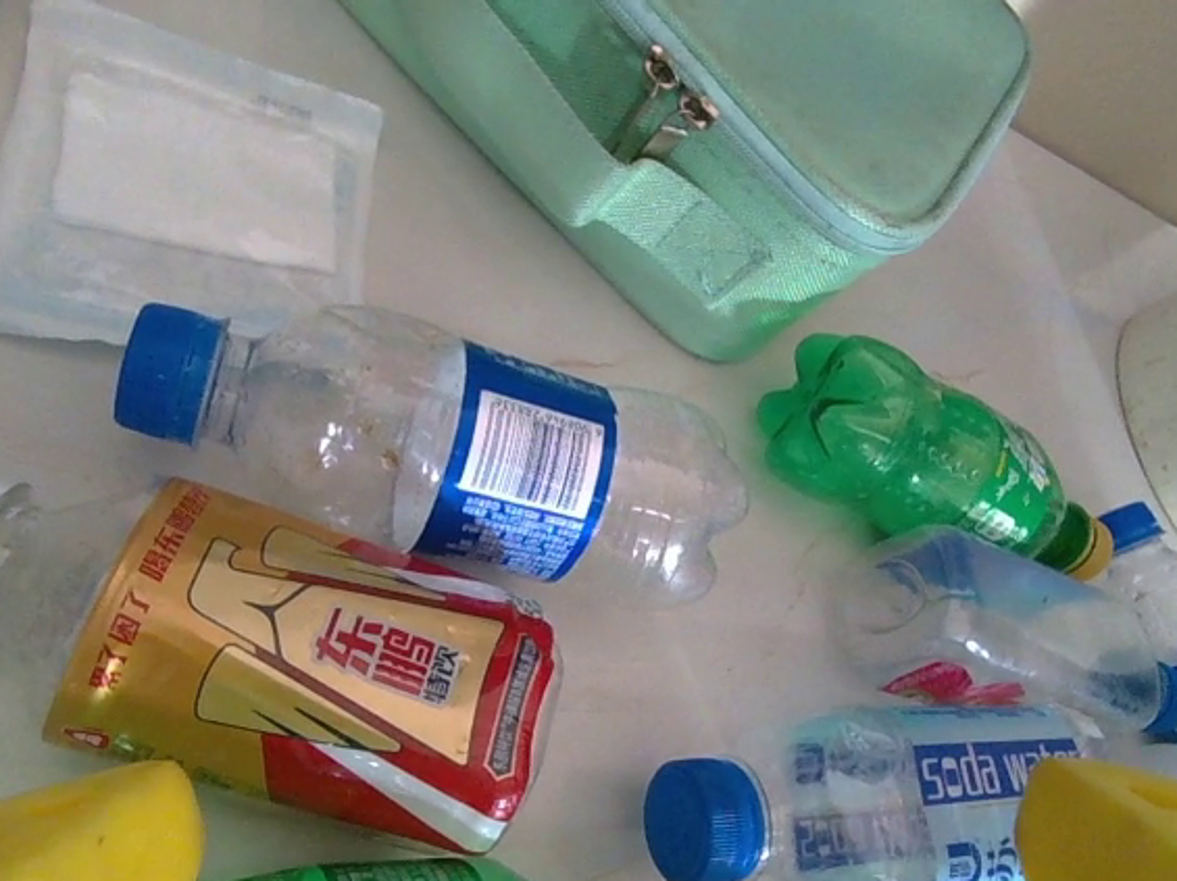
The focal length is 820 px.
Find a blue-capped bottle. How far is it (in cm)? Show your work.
Location: (417, 438)
Edges: (128, 350), (720, 528)
Apparent size = √((720 − 128)² + (528 − 350)²) = 618 px
True size ≈ 14.6 cm
Depth = focal length × true size ÷ apparent size = 820 × 14.6 ÷ 618 = 19.4 cm
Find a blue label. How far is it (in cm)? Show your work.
Location: (523, 488)
Edges: (499, 565), (549, 369)
Apparent size = √((549 − 499)² + (565 − 369)²) = 202 px
True size ≈ 5.1 cm
Depth = focal length × true size ÷ apparent size = 820 × 5.1 ÷ 202 = 20.7 cm
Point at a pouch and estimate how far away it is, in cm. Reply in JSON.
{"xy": [732, 155], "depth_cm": 24.5}
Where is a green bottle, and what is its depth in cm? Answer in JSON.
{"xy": [871, 436], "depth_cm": 28.0}
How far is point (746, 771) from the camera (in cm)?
21.6
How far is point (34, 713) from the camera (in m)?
0.178
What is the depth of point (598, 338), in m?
0.297
